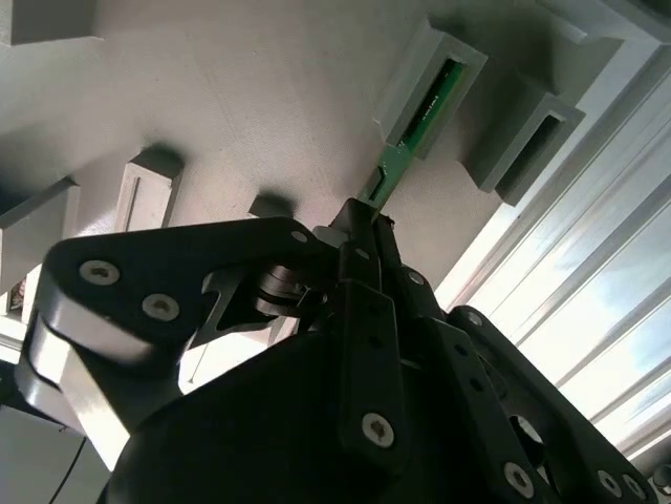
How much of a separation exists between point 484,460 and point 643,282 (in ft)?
0.56

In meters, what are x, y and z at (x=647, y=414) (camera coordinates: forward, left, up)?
(0.236, -0.180, -0.095)

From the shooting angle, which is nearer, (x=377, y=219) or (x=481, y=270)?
(x=377, y=219)

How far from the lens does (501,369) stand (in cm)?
11.0

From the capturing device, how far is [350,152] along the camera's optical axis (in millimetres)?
158

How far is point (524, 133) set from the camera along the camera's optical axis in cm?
12.9

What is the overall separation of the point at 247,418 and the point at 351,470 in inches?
0.70

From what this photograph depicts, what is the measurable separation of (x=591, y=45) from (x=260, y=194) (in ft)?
0.42

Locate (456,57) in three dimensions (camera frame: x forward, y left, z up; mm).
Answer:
(118, -35, 55)

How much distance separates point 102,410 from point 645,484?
0.354ft

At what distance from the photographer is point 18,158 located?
0.536 ft

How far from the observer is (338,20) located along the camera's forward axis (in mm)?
135

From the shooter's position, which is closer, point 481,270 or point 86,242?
point 86,242

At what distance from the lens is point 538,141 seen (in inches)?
5.23

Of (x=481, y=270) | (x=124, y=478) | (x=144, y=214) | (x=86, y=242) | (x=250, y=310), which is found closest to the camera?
(x=124, y=478)

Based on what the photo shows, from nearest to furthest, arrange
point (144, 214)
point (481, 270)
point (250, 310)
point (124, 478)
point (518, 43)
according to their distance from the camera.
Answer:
point (124, 478)
point (250, 310)
point (518, 43)
point (144, 214)
point (481, 270)

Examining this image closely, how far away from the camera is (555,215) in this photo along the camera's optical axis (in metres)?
0.17

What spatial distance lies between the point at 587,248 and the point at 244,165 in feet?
0.49

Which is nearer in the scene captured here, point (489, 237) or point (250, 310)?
point (250, 310)

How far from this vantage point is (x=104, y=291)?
0.235ft

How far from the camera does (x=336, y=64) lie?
0.14 m

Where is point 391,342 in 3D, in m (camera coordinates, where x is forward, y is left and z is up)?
(0.086, -0.012, -0.019)

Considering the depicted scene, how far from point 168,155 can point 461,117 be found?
111 millimetres
